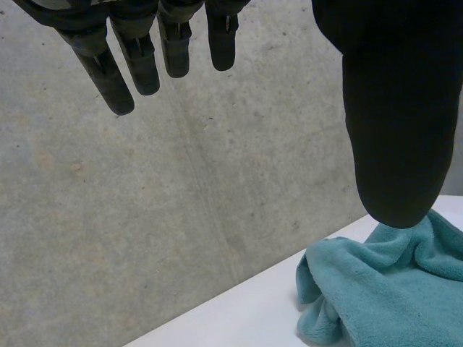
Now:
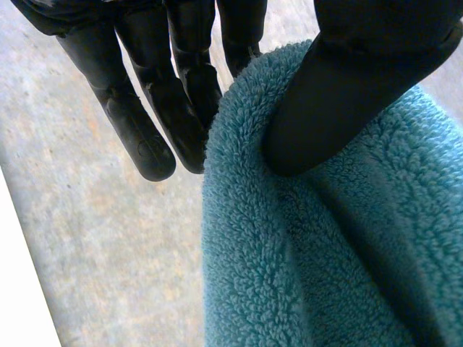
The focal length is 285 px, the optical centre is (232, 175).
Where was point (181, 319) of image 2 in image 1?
[104, 315]
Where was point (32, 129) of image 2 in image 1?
out of view
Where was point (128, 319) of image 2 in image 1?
[40, 322]
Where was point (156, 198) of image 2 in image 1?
[76, 186]
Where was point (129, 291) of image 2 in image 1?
[42, 291]
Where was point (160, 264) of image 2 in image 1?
[80, 259]
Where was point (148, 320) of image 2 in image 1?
[65, 320]
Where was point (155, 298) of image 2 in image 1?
[74, 296]
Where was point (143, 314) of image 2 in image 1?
[59, 314]
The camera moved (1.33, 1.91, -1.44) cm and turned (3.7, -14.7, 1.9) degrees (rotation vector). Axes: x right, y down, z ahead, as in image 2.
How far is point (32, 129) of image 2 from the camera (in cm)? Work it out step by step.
Match in image 1: out of view, so can't triangulate
Depth by eye ≈ 66.7 cm
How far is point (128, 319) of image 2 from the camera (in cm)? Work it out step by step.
Match in image 1: (40, 322)
Lens distortion: small
Corrected for the turn = (40, 322) rotated by (-3.7, 14.7, -1.9) degrees = (133, 331)
Shift in y = 331 - 319 = 12 px
Pixels from centre = 331 - 175 = 156 px
Depth = (focal length * move down - pixels from centre * move ahead) / shift = (285 * 1.91 - 156 * (-1.44)) / 12 = (544.35 - (-224.64)) / 12 = 768.99 / 12 = 64.1 cm
